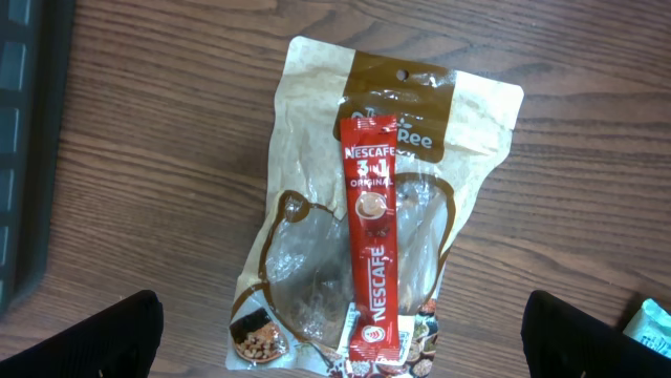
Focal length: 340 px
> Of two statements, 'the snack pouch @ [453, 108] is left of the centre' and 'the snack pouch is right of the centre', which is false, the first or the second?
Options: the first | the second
the first
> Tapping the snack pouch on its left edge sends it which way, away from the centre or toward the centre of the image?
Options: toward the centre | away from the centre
away from the centre
